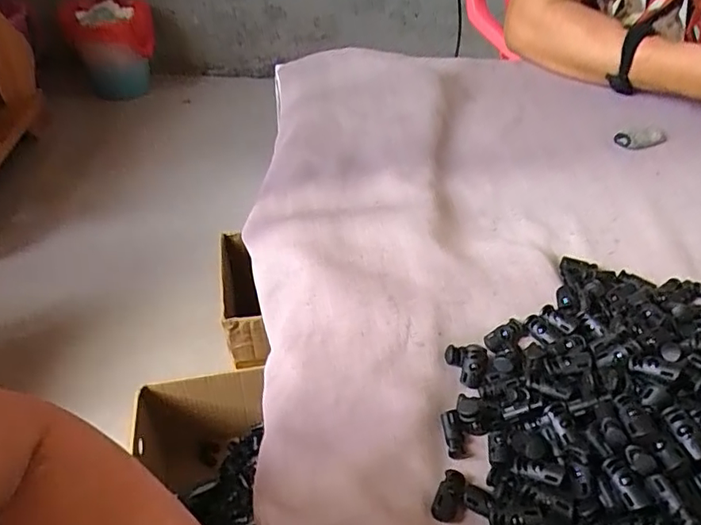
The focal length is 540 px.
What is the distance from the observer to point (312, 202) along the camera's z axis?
18.31 inches

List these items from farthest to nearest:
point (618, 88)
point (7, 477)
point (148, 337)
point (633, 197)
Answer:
point (148, 337) > point (618, 88) > point (633, 197) > point (7, 477)

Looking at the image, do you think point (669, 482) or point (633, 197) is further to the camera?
point (633, 197)

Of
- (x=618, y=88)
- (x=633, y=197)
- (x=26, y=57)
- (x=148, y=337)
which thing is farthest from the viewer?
(x=26, y=57)

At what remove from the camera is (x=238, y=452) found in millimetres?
840

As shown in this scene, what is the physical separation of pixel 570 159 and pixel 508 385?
32.1 cm

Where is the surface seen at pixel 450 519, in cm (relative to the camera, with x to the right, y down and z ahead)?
(5.4, 13.8, 29.5)

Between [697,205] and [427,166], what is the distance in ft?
0.844

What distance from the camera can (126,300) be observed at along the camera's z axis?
1.077 m

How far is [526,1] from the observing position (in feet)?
2.219

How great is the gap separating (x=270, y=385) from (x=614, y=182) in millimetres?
389

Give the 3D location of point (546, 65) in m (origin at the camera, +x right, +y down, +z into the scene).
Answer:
(0.252, -0.253, 0.693)

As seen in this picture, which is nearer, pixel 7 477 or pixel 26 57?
pixel 7 477

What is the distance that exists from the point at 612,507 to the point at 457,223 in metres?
0.245

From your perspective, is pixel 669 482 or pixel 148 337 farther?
pixel 148 337

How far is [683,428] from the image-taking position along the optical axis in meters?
0.277

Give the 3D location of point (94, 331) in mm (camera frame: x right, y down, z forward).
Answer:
(-473, 128, 1008)

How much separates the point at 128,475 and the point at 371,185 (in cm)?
29.8

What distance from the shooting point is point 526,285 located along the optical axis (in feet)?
1.314

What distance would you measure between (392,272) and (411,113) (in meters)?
0.233

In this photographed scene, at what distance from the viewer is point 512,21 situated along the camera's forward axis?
68.5cm

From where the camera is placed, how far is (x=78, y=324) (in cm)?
101.6

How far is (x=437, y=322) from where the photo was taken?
0.367 meters
